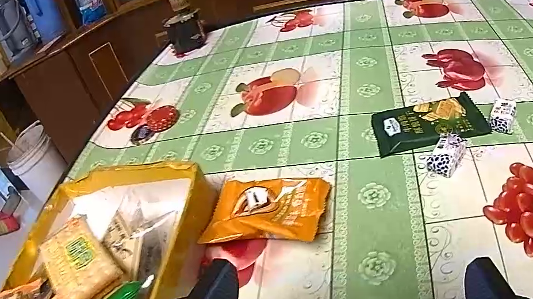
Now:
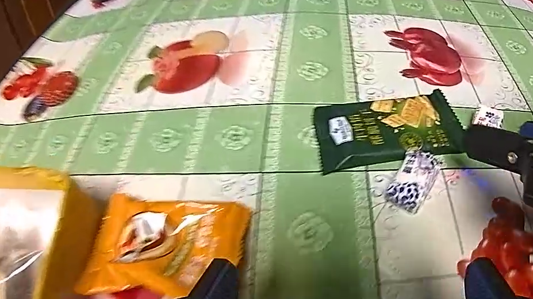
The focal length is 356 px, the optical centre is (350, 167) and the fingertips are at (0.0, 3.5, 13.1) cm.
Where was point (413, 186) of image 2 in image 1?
[445, 156]
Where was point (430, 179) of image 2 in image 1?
[459, 152]
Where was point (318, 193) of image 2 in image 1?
[378, 170]
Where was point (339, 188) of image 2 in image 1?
[393, 165]
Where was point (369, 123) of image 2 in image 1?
[412, 119]
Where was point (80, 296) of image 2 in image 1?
[203, 245]
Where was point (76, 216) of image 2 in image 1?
[201, 192]
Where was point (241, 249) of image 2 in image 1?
[324, 208]
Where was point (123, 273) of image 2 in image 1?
[240, 224]
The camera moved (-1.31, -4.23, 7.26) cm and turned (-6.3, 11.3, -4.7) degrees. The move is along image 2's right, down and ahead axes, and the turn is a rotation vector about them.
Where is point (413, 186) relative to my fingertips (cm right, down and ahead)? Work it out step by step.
Match in image 1: (445, 156)
Lens distortion: small
Corrected for the turn = (445, 156) rotated by (6.3, -11.3, 4.7) degrees = (375, 122)
Parallax in y = 122 - 186 = -64 px
Pixels from centre = 122 - 167 = -45 px
Depth = (focal length * move down - pixels from centre * move ahead) / parallax = (356 * (-4.23) - (-45) * 7.26) / (-64) = (-1505.88 - (-326.7)) / (-64) = -1179.18 / (-64) = 18.4 cm
Right of the camera = (x - centre x) * depth / focal length = (413 - 350) * 18.4 / 356 = 3.3 cm
Down from the camera = (y - centre y) * depth / focal length = (186 - 167) * 18.4 / 356 = 1.0 cm
From the fingertips = (right, down, depth) - fingertips = (3.3, 1.0, 18.4) - (0.0, 3.5, 13.1) = (3.3, -2.5, 5.3) cm
Would the fingertips close on that exact spot? no
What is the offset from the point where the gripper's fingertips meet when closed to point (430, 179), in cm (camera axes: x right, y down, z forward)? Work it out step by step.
Match in image 1: (459, 152)
Lens distortion: small
Corrected for the turn = (459, 152) rotated by (6.3, -11.3, 4.7) degrees = (389, 120)
Parallax in y = 120 - 179 = -59 px
Pixels from centre = 120 - 167 = -47 px
Depth = (focal length * move down - pixels from centre * move ahead) / parallax = (356 * (-4.23) - (-47) * 7.26) / (-59) = (-1505.88 - (-341.22)) / (-59) = -1164.66 / (-59) = 19.7 cm
Right of the camera = (x - centre x) * depth / focal length = (430 - 350) * 19.7 / 356 = 4.4 cm
Down from the camera = (y - centre y) * depth / focal length = (179 - 167) * 19.7 / 356 = 0.7 cm
From the fingertips = (right, down, depth) - fingertips = (4.4, 0.7, 19.7) - (0.0, 3.5, 13.1) = (4.4, -2.8, 6.6) cm
Would the fingertips close on that exact spot? no
